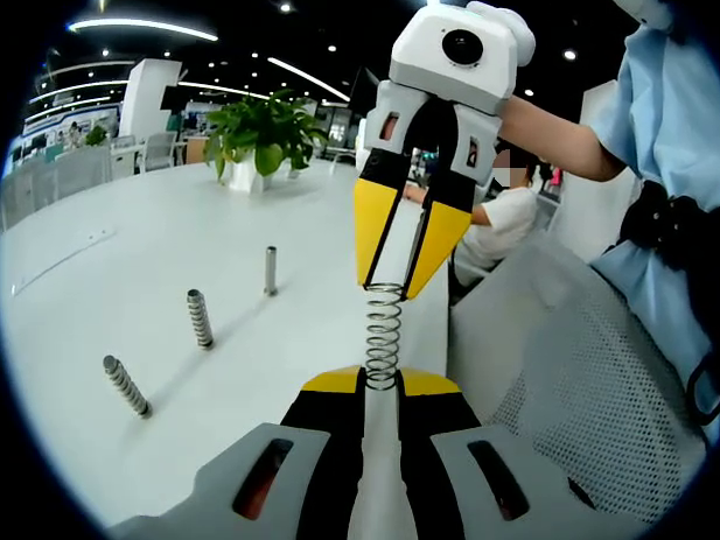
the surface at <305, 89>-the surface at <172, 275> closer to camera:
the surface at <172, 275>
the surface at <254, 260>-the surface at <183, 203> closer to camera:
the surface at <254, 260>
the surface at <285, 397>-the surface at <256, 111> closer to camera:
the surface at <285, 397>
